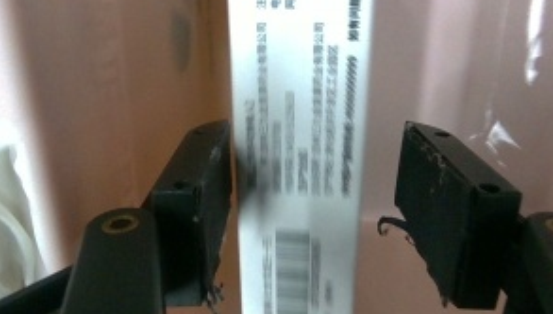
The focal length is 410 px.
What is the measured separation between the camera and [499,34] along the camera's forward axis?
0.529ft

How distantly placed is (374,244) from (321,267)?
130 mm

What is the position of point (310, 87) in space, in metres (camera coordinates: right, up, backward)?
(0.006, 0.012, -0.073)

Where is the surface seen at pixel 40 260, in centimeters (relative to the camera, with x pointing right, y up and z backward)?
(-14.7, -6.4, -25.7)

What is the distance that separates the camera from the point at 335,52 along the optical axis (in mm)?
71

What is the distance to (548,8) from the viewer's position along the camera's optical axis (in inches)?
6.11

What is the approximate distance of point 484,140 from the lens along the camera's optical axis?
179 millimetres

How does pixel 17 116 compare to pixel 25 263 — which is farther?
pixel 25 263

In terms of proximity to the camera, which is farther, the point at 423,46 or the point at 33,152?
the point at 33,152

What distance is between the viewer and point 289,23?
0.070m

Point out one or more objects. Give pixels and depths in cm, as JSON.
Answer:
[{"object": "narrow white carton", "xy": [301, 52], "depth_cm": 7.1}]

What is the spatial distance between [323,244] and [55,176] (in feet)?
0.610

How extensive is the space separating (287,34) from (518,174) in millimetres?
157

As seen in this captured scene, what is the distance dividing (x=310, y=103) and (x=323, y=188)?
0.055ft

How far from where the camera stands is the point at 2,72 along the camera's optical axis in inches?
7.51

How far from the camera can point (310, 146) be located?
77 millimetres

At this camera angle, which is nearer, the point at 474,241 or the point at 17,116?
the point at 474,241

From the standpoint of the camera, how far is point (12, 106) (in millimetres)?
200
